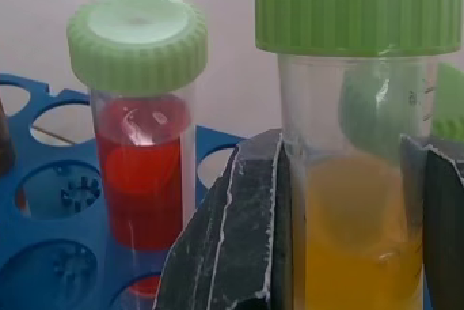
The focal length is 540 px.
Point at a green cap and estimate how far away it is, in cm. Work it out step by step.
Location: (137, 42)
Edges: (68, 44), (206, 44)
Apparent span = 206 - 68 = 138 px
Real span ≈ 3.2 cm
Distance from the camera = focal length * real span / apparent span = 540 * 3.2 / 138 = 12.5 cm
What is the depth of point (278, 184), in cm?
7.8
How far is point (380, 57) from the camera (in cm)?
7.8
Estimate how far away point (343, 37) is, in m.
0.077
